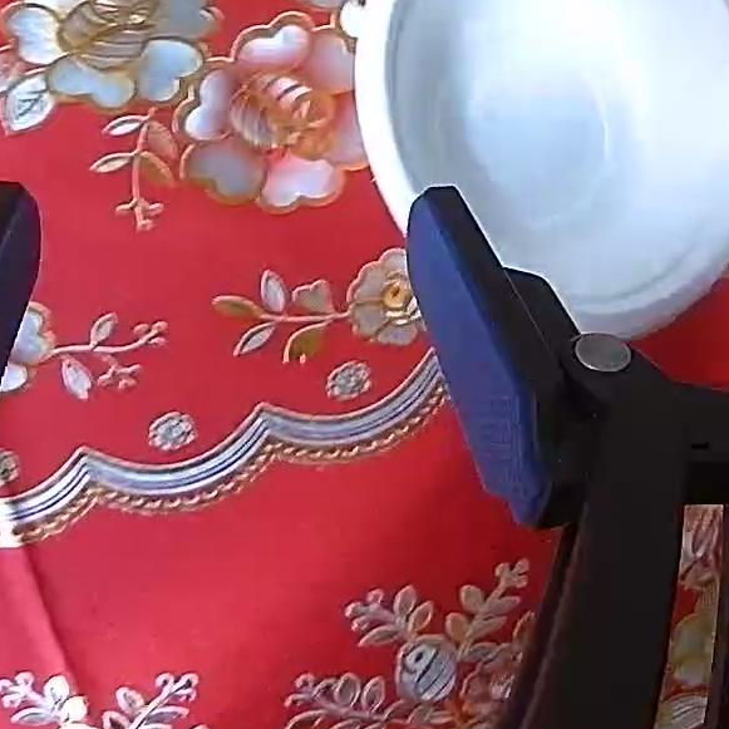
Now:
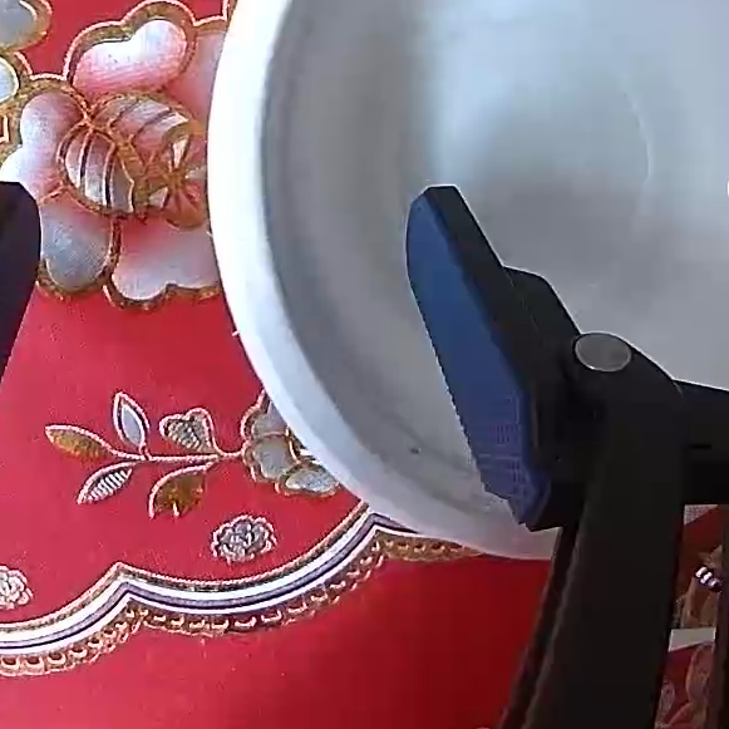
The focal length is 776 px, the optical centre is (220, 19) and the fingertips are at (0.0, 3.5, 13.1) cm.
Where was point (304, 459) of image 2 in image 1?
[390, 319]
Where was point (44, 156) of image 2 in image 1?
[216, 111]
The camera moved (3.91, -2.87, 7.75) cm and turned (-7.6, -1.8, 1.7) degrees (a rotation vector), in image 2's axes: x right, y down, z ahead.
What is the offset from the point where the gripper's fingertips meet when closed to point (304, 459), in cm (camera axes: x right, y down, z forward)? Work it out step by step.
In image 1: (390, 319)
Lens distortion: too large to triangulate
Depth by eye ≈ 12.9 cm
Right of the camera ≈ 1.6 cm
Down from the camera ≈ 8.3 cm
Offset = (right, down, depth) - fingertips = (1.6, 8.3, 12.9) - (0.0, 3.5, 13.1) = (1.6, 4.8, -0.2) cm
Between the fingers? no
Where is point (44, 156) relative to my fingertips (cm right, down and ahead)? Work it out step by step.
In image 1: (216, 111)
Lens distortion: small
Without the rotation = (216, 111) rotated by (7.6, 1.8, -1.7) degrees = (242, 7)
Shift in x = 242 - 44 = 198 px
Pixels from centre = 242 - 220 = 22 px
Depth = (focal length × move right - pixels from centre × move ahead) / shift = (776 × 3.91 - 22 × 7.75) / 198 = (3034.16 - 170.5) / 198 = 2863.66 / 198 = 14.5 cm
Right of the camera = (x - centre x) × depth / focal length = (44 - 220) × 14.5 / 776 = -3.3 cm
Down from the camera = (y - centre y) × depth / focal length = (156 - 19) × 14.5 / 776 = 2.6 cm
Offset = (right, down, depth) - fingertips = (-3.3, 2.6, 14.5) - (0.0, 3.5, 13.1) = (-3.3, -0.9, 1.4) cm
Between the fingers? no
